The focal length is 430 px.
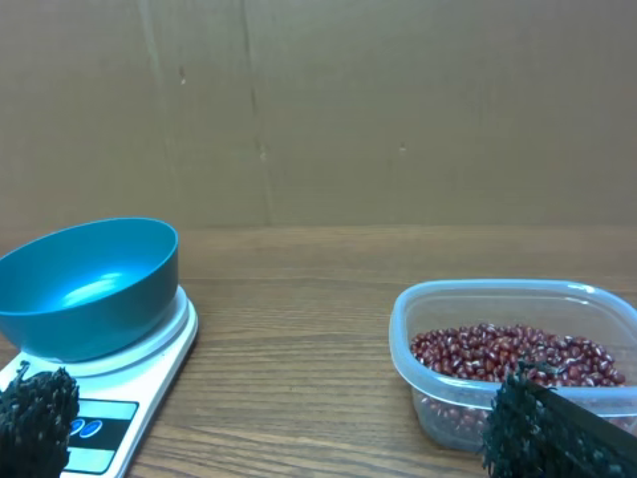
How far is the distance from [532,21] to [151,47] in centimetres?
46.3

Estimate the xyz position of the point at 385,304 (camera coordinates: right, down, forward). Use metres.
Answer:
(0.067, 0.067, 0.447)

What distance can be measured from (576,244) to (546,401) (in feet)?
1.724

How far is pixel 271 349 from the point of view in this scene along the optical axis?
0.394 metres

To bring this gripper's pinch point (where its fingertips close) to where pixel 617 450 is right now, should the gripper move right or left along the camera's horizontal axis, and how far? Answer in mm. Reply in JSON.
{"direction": "right", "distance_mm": 50}

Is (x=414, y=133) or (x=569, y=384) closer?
(x=569, y=384)

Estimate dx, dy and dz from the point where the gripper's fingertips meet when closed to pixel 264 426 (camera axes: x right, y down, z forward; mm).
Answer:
(-33, 104, 222)

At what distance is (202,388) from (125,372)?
64 millimetres

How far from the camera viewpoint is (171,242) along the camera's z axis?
0.392m

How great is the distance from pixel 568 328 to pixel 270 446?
23.4 centimetres

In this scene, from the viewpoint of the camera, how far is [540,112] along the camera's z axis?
1.737ft

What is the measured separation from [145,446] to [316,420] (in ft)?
0.413

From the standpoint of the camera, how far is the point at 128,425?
29.8cm

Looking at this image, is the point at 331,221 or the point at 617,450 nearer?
the point at 617,450

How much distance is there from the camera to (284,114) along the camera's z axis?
573mm

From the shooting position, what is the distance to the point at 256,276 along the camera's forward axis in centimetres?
51.5

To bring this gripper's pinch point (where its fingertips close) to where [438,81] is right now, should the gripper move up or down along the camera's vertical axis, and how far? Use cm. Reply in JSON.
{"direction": "up", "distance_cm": 22.5}

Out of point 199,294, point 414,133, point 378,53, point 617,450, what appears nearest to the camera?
point 617,450

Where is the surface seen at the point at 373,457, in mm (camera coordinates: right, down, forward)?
(36, 145, 290)

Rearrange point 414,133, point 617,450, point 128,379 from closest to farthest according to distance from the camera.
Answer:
point 617,450 < point 128,379 < point 414,133

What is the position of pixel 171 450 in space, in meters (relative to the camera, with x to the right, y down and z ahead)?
(-0.105, 0.151, 0.301)

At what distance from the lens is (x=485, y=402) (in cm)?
24.3

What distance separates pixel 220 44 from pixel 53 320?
0.403 m

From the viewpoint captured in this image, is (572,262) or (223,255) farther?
(223,255)

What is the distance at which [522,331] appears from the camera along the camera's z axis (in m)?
0.329

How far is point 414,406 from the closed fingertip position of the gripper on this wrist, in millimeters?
228

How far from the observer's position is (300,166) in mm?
602
